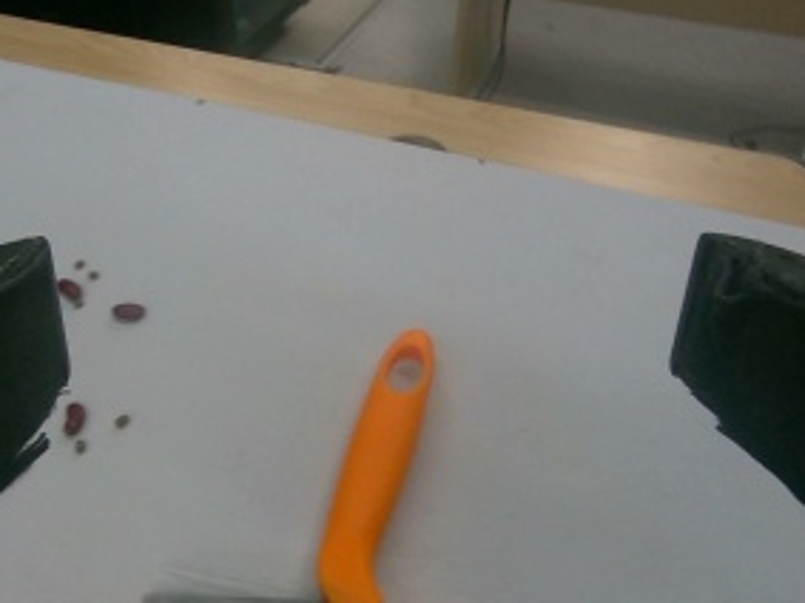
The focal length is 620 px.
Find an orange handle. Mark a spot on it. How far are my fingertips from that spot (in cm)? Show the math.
Where the fingertips would meet: pixel (372, 297), depth ≈ 11.2 cm
Orange handle: pixel (379, 445), depth ≈ 23.3 cm
Forward = object depth - fingertip depth = 23.3 - 11.2 = 12.1 cm
Right of the fingertips ≈ 1.2 cm
Down from the fingertips ≈ 6.3 cm
Distance = √(forward² + right² + down²) = √(12.1² + 1.2² + 6.3²) = 13.7 cm
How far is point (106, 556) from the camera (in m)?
0.22
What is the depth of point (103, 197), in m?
0.37
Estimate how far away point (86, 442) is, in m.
0.25
